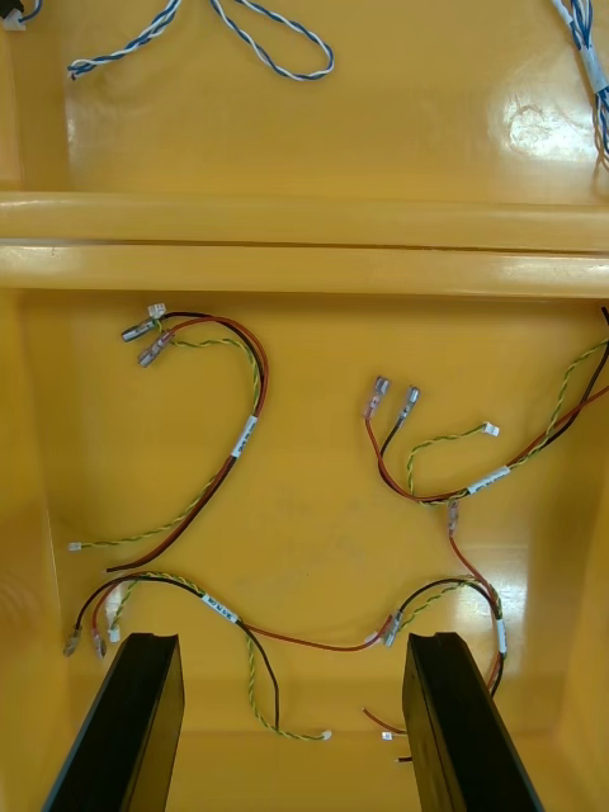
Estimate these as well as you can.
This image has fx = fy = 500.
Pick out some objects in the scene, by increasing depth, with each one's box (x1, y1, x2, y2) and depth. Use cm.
- yellow plastic bin: [0, 0, 609, 812], 17.0 cm
- blue white twisted cable: [67, 0, 335, 81], 20.9 cm
- red black wire harness: [107, 311, 269, 573], 23.8 cm

